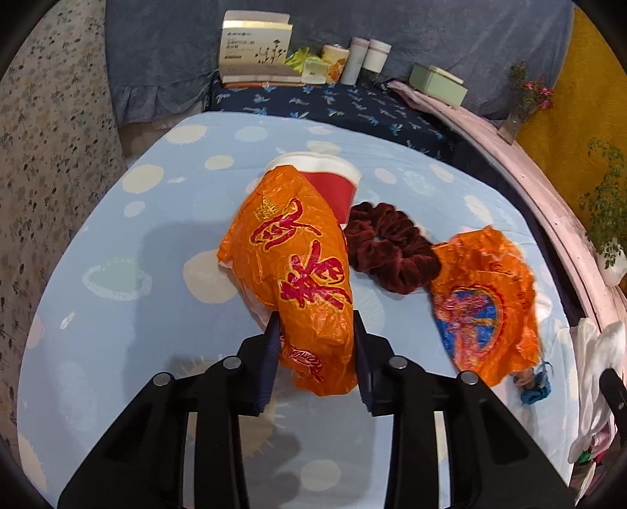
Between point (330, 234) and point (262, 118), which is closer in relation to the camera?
point (330, 234)

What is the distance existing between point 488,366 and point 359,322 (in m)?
0.137

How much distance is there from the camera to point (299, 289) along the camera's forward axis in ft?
0.341

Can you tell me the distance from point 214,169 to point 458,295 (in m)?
0.264

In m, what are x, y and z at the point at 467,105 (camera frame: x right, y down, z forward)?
(0.744, -0.720, 0.826)

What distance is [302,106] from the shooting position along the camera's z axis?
45.0 cm

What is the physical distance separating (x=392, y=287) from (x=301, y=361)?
3.79 inches

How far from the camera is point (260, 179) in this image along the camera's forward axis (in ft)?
0.778

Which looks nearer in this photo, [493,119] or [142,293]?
[142,293]

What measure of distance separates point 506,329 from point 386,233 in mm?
134

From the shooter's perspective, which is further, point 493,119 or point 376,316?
point 493,119

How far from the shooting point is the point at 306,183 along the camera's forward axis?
0.470ft

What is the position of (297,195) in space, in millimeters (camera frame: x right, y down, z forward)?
(-10, -34, 135)

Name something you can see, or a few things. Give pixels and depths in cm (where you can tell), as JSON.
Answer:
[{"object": "sun-patterned blue table", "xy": [129, 282], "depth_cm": 14.2}, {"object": "maroon scrunchie", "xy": [388, 251], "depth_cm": 17.1}, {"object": "box", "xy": [255, 47]}, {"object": "red-and-white paper cup", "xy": [329, 184], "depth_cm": 18.7}, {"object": "orange snack bag", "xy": [298, 274], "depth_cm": 10.7}]

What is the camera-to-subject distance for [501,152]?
45.6 cm

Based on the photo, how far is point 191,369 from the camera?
0.121 meters

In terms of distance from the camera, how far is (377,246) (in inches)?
6.67

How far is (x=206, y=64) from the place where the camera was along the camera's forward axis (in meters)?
0.485
